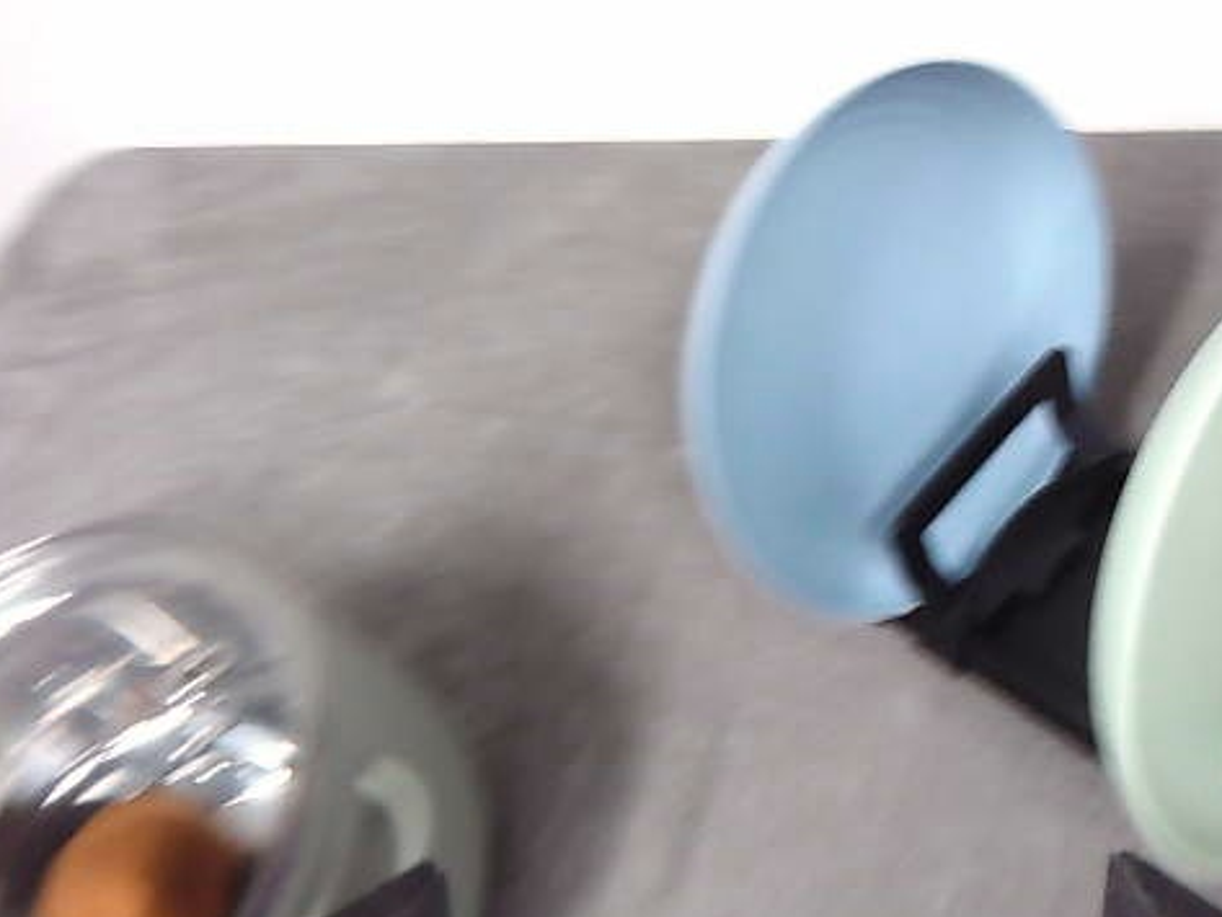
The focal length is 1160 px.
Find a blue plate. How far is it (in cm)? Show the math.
Location: (913, 246)
Edge pixels: (720, 529), (1050, 115)
Apparent size = √((1050 − 720)² + (529 − 115)²) = 529 px
True size ≈ 19.4 cm
Depth = focal length × true size / apparent size = 1160 × 19.4 / 529 = 42.5 cm
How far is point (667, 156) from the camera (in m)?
0.715
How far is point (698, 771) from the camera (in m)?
0.492
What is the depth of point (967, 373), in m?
0.474
